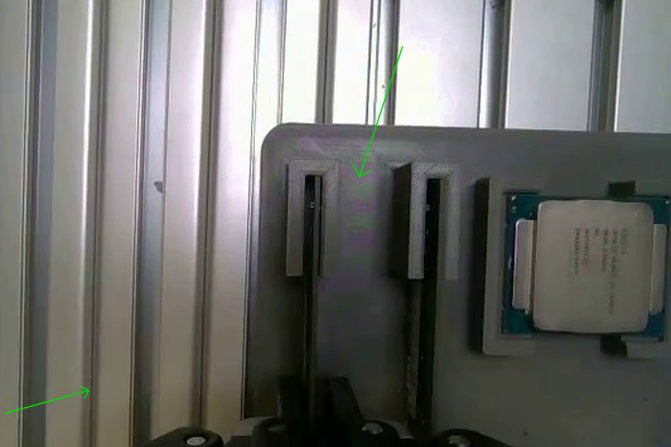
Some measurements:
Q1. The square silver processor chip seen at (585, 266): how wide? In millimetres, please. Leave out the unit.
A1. 39

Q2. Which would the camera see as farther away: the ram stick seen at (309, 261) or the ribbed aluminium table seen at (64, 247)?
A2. ribbed aluminium table

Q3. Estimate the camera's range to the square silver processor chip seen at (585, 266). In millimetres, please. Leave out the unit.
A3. 157

